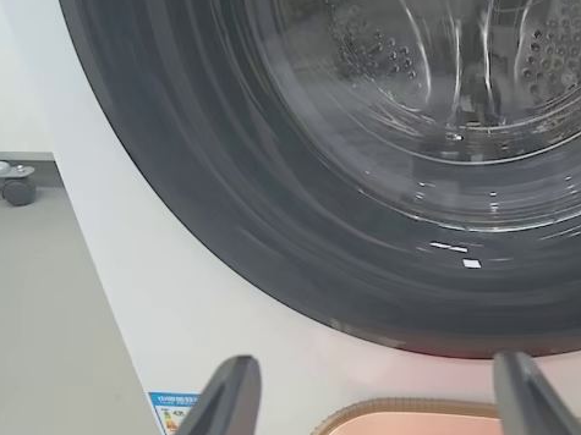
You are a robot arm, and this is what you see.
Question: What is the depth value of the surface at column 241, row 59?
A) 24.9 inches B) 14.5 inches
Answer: B)

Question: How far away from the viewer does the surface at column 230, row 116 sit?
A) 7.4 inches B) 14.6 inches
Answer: B)

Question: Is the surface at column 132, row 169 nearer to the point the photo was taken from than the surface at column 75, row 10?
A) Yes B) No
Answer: B)

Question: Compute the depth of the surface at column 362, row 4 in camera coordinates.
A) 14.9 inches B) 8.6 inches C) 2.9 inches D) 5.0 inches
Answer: A)

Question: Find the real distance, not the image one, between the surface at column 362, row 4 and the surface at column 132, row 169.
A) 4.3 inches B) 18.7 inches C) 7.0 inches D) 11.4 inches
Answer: C)

